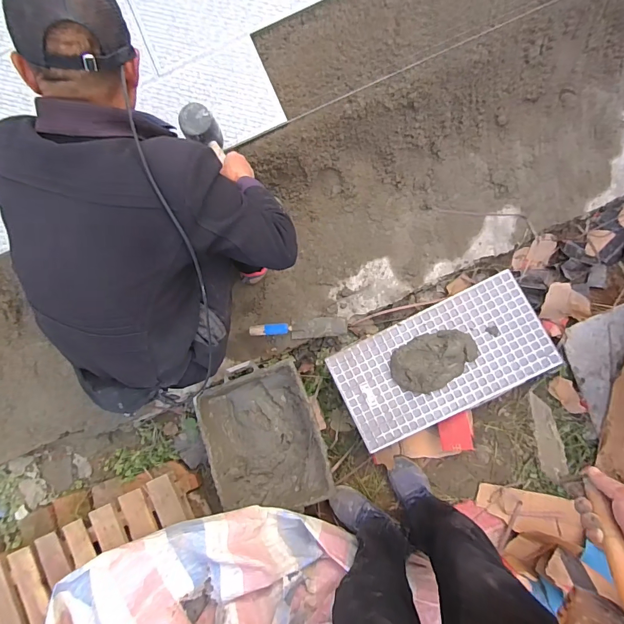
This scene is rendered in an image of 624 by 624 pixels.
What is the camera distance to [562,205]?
1.200m

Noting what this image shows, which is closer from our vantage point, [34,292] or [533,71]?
[34,292]

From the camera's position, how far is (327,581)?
1007 mm

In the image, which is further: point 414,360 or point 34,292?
point 414,360

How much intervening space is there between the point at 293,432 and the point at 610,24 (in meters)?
1.517

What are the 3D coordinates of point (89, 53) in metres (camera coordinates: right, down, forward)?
(-0.327, -0.380, 0.577)

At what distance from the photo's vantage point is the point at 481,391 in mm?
1102

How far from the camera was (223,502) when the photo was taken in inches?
44.38

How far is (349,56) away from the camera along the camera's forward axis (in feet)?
3.696

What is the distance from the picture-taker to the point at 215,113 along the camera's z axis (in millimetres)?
1124

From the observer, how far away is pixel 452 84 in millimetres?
1127

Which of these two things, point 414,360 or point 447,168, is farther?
point 447,168

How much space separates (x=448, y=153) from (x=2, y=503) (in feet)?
5.949

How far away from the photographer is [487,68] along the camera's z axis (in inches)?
44.15

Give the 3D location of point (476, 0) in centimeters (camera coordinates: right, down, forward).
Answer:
(45.7, -86.7, 109.4)

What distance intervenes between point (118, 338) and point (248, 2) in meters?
1.062

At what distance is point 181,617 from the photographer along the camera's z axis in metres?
0.886

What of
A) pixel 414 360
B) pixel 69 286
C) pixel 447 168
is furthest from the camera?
pixel 447 168

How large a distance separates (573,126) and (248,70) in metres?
0.990

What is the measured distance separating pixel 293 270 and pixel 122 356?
60.4 centimetres

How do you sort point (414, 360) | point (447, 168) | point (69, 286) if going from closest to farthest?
1. point (69, 286)
2. point (414, 360)
3. point (447, 168)

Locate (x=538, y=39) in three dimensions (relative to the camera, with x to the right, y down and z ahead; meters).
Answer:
(0.640, -0.770, 1.111)

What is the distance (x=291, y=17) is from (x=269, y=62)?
16.6 centimetres
